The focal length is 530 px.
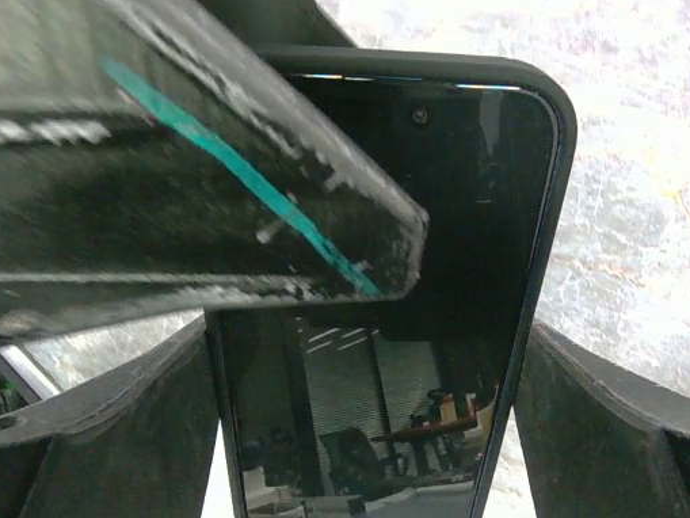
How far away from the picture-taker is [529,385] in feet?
0.394

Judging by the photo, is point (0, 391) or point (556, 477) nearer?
point (556, 477)

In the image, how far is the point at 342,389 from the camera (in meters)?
0.129

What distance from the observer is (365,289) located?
0.235ft

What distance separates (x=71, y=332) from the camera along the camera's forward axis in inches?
2.60

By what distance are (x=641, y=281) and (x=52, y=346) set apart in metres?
0.346

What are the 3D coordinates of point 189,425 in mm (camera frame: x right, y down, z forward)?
(-32, 34, 112)

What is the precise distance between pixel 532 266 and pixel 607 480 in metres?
0.044

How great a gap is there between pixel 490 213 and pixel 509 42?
0.238 m

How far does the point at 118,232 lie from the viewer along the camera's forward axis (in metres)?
0.064

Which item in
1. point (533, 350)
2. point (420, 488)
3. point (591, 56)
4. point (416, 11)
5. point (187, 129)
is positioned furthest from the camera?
point (416, 11)

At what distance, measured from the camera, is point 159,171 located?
5.9 cm

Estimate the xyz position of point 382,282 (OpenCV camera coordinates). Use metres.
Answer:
(0.005, 0.003, 0.072)

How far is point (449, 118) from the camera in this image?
9.5cm

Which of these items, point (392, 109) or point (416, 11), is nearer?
point (392, 109)

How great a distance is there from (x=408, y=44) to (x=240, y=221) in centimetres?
28.7

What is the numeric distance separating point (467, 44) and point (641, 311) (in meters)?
0.179

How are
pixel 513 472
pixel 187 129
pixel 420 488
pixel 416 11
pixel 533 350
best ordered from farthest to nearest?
pixel 416 11
pixel 513 472
pixel 420 488
pixel 533 350
pixel 187 129

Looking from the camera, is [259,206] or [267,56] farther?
[267,56]

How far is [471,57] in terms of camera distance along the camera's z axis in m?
0.095

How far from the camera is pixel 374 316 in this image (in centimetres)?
11.8

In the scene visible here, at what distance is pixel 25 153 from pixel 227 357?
77 millimetres

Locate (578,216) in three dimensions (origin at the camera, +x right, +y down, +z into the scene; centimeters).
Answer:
(12.4, -2.3, 27.3)
